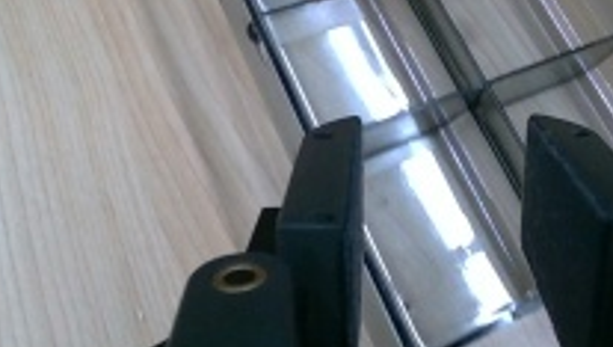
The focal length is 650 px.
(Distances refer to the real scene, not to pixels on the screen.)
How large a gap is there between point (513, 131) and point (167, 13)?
12.1 centimetres

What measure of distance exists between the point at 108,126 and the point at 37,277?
4.7 cm

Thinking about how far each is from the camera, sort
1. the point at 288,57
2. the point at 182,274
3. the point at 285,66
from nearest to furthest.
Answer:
the point at 285,66 → the point at 182,274 → the point at 288,57

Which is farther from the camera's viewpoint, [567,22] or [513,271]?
[567,22]

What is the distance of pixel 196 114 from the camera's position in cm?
20.4

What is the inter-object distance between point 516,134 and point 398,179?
0.043m

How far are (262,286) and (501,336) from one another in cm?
14.0

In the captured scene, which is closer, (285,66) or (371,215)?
(285,66)

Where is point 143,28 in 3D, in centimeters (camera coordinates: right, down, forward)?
(-5.2, -4.7, 21.3)

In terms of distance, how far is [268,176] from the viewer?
0.654 ft

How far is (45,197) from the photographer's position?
19.1cm

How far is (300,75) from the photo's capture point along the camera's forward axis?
0.696ft

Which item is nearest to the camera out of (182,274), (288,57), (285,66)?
(285,66)

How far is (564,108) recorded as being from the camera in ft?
0.720

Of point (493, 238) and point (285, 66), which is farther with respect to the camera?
point (493, 238)

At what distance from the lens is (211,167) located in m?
0.199

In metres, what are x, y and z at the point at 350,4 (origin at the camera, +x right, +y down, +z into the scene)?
(0.016, -0.060, 0.223)

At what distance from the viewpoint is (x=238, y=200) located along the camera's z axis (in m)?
0.196

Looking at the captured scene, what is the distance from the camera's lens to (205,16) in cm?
21.7

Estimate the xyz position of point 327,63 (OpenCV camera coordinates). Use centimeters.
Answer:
(0.7, -3.7, 21.5)

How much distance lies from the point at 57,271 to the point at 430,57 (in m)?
0.132

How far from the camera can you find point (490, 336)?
0.616 feet

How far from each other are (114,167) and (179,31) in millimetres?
50
